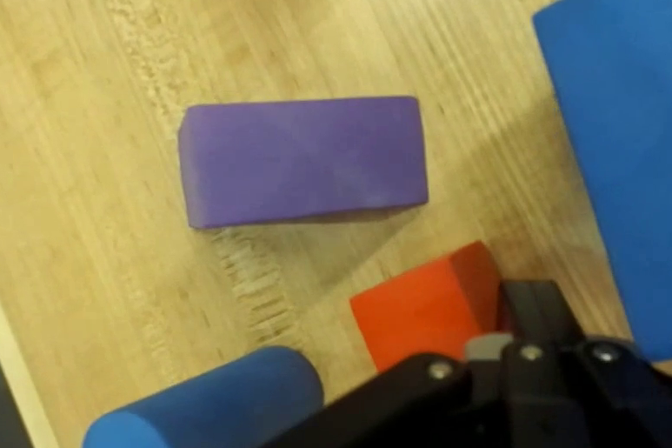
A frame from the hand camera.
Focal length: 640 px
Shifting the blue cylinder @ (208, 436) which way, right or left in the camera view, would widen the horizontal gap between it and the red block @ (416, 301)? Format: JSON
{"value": "left"}
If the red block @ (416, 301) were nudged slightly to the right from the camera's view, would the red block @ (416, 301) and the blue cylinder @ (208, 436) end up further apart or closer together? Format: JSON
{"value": "further apart"}
